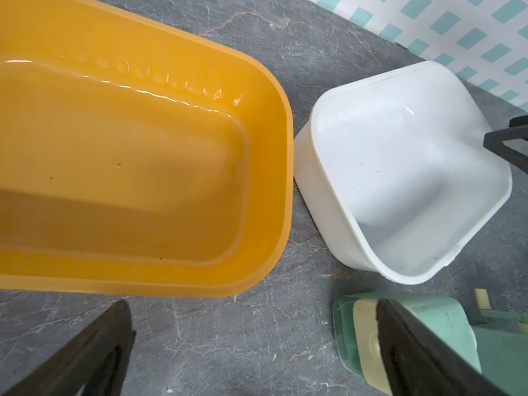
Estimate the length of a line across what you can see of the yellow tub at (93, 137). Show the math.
True size: about 16.6 cm
Edge pixels: (82, 291), (96, 1)
Size in the image = sqrt((96 - 82)^2 + (291 - 1)^2) = 290 px
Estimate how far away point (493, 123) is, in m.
0.420
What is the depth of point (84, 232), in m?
0.177
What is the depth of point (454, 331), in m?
0.170
